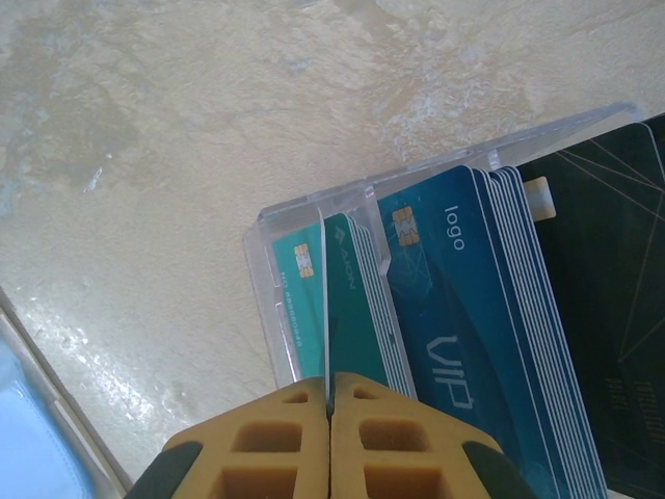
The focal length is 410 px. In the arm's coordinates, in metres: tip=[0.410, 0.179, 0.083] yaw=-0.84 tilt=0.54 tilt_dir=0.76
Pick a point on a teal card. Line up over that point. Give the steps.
Teal card: at (353, 301)
Spot straight below the gripper: (335, 368)
Error right in the image: about 0.005 m
Error up in the image: about 0.019 m
Image right, in the arm's axes = (cos(yaw), sin(yaw)) = (cos(-0.84), sin(-0.84)) = (0.667, -0.745)
Image up, in the arm's axes = (-sin(yaw), cos(yaw)) = (0.745, 0.667)
Move = error right * image right + error up * image up = 0.005 * (0.667, -0.745) + 0.019 * (0.745, 0.667) = (0.017, 0.009) m
Goal = tip + move = (0.410, 0.179) + (0.017, 0.009) = (0.427, 0.188) m
Distance to move = sqrt(0.017^2 + 0.009^2) = 0.019 m
Lined up already (within 0.02 m)? 0.019 < 0.02, so yes
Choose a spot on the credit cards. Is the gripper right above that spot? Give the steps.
Credit cards: at (468, 312)
Spot straight below the gripper: (335, 368)
Error right in the image: about 0.034 m
Error up in the image: about 0.017 m
Image right, in the arm's axes = (cos(yaw), sin(yaw)) = (cos(-0.84), sin(-0.84)) = (0.667, -0.745)
Image up, in the arm's axes = (-sin(yaw), cos(yaw)) = (0.745, 0.667)
Move = error right * image right + error up * image up = 0.034 * (0.667, -0.745) + 0.017 * (0.745, 0.667) = (0.035, -0.014) m
Goal = tip + move = (0.410, 0.179) + (0.035, -0.014) = (0.445, 0.165) m
Distance to move = sqrt(0.035^2 + (-0.014)^2) = 0.038 m
Lined up (within 0.02 m)? 0.038 >= 0.02, so no
